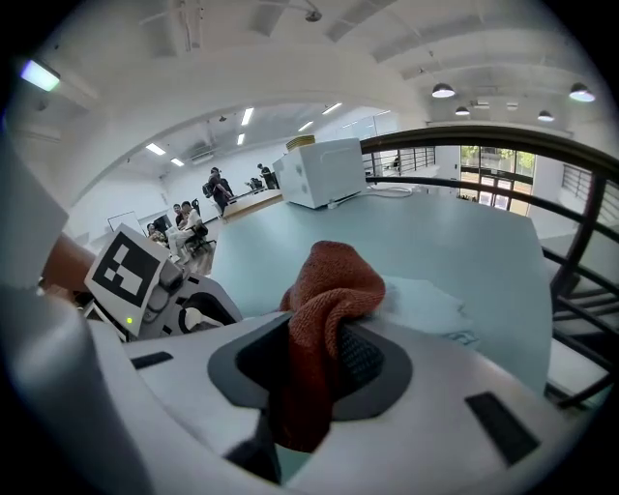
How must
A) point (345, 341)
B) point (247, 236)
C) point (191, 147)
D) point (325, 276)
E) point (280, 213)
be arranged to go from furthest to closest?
point (191, 147) > point (280, 213) > point (247, 236) > point (325, 276) > point (345, 341)

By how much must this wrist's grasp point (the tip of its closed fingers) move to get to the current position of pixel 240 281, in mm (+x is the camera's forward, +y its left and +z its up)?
(198, 155, -37)

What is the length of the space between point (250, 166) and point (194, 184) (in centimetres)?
229.0

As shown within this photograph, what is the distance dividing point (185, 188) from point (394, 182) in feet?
21.696

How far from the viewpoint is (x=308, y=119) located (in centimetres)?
458.3

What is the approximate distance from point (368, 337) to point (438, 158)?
710.6cm

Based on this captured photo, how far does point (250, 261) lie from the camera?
370 millimetres

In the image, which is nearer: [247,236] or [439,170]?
[247,236]

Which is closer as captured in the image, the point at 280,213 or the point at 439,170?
the point at 280,213

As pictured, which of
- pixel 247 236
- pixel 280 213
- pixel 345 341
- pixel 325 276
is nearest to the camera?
pixel 345 341

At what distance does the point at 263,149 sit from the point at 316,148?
20.190 feet

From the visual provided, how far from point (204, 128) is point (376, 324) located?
6097 mm

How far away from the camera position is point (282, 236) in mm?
454

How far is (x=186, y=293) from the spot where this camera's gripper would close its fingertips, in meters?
0.145

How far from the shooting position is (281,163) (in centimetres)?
65.4

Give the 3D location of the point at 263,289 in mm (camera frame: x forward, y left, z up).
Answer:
(267, 94, -92)

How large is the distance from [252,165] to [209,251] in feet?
12.935

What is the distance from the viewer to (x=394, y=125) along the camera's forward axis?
3830mm

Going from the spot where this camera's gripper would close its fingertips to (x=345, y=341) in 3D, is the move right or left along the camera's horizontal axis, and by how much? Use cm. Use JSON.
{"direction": "right", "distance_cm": 2.8}

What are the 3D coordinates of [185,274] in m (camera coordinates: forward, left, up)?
(0.143, 0.155, -0.039)

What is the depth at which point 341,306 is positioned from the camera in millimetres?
91

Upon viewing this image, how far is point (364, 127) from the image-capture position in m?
4.419

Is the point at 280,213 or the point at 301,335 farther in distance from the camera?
the point at 280,213

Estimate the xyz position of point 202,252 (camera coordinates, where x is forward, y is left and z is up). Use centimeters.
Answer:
(304.2, 264.7, -25.9)

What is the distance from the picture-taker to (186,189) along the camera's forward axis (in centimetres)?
434.5

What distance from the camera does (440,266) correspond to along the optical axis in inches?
7.83

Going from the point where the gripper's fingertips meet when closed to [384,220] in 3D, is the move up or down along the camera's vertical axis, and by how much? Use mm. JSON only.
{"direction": "up", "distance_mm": 112}
